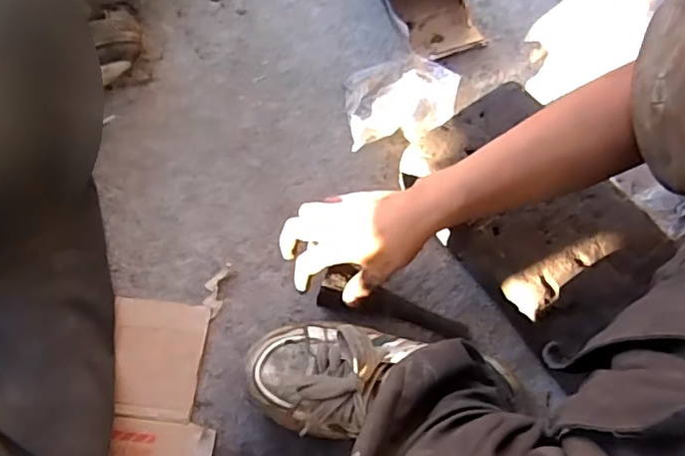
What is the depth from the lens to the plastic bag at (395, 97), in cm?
66.2
